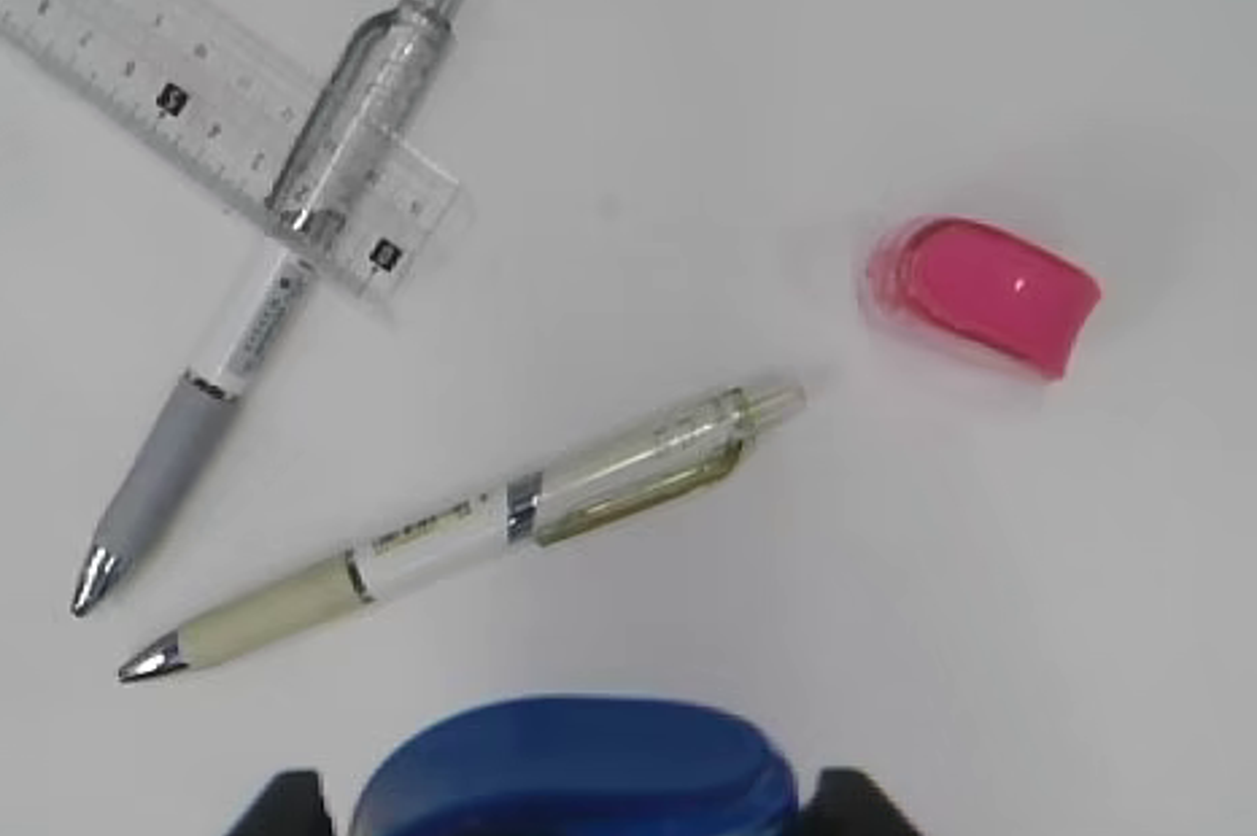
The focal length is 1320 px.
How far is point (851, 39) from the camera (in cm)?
25.9
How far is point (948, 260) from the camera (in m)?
0.227
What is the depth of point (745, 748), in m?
0.111
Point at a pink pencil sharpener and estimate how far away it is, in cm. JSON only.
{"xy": [948, 276], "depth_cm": 22.8}
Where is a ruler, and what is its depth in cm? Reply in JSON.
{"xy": [84, 1], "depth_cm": 26.7}
